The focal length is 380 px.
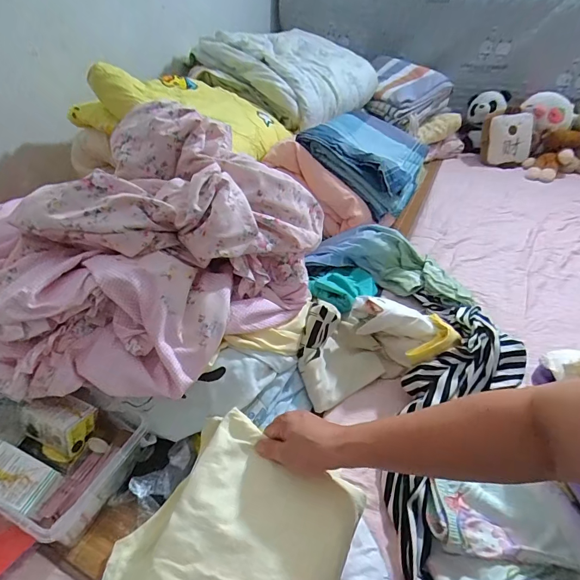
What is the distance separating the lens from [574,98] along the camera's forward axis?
149.5 centimetres

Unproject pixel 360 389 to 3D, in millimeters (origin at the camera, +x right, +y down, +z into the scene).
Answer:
(120, 171, 652)

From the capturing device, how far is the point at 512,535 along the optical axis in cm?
45.7

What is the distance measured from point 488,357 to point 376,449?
11.74 inches

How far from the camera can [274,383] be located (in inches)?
22.66

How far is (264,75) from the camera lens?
101.5 cm

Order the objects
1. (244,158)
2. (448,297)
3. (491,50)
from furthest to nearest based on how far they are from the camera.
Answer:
(491,50)
(448,297)
(244,158)

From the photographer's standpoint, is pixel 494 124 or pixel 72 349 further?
pixel 494 124

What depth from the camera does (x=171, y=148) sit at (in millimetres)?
540

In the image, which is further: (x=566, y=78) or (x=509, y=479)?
(x=566, y=78)

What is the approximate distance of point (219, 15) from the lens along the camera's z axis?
1298mm

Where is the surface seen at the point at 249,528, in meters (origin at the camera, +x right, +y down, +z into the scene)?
(-0.044, 0.257, 0.412)

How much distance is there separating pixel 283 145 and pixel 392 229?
31.2cm

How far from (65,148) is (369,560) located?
97.0cm

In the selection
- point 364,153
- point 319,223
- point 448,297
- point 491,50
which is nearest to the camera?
point 319,223

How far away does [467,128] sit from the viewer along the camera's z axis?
5.116 feet

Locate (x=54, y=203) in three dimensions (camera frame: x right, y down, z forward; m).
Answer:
(-0.308, -0.114, 0.500)

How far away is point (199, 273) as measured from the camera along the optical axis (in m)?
0.524

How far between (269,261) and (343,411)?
0.870ft

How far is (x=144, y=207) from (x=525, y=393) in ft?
1.537

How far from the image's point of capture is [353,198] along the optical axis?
33.06 inches

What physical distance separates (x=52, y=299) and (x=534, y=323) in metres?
0.862

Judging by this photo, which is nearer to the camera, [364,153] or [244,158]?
[244,158]
